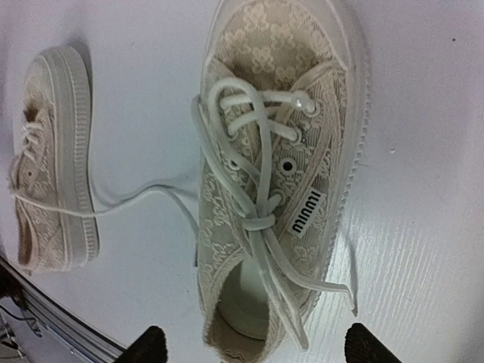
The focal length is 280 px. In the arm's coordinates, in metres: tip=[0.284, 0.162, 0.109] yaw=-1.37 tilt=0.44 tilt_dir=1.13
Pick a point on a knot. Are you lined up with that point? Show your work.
Knot: at (262, 219)
Spot straight below the gripper: (293, 281)
Error right in the picture ~ -0.015 m
Error up in the picture ~ 0.034 m
Picture right, in the arm's axes = (cos(yaw), sin(yaw)) = (cos(-1.37), sin(-1.37)) = (0.199, -0.980)
Picture up, in the arm's axes = (-sin(yaw), cos(yaw)) = (0.980, 0.199)
Move = error right * picture right + error up * picture up = -0.015 * (0.199, -0.980) + 0.034 * (0.980, 0.199) = (0.030, 0.021) m
New position = tip + move = (0.284, 0.162) + (0.030, 0.021) = (0.314, 0.183) m
Length of the move = sqrt(0.030**2 + 0.021**2) = 0.037 m
Lined up (within 0.02 m)? 0.037 >= 0.02, so no
